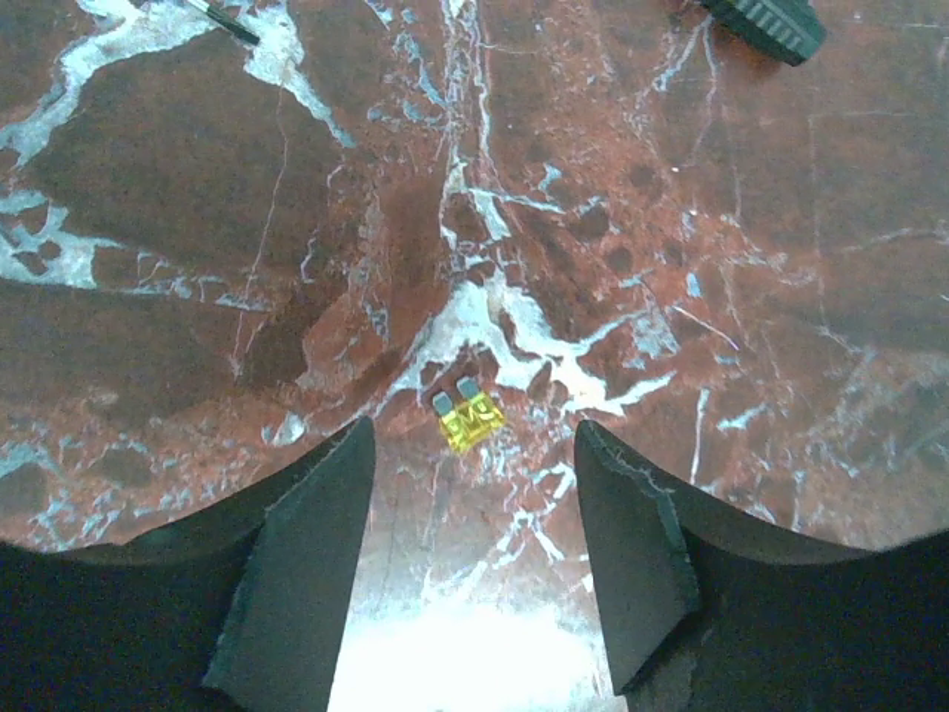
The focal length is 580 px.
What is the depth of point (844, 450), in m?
0.225
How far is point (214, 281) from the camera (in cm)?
16.0
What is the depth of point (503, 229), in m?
0.181
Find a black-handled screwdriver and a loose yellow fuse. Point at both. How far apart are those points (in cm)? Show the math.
Black-handled screwdriver: pixel (764, 22), depth ~ 18.7 cm
Loose yellow fuse: pixel (470, 423), depth ~ 18.2 cm
Gap in the image plane ~ 16.1 cm
Depth gap = 18.7 - 18.2 = 0.5 cm
Distance = sqrt(gap in the image plane**2 + depth gap**2) = sqrt(16.1**2 + 0.5**2) = 16.1 cm
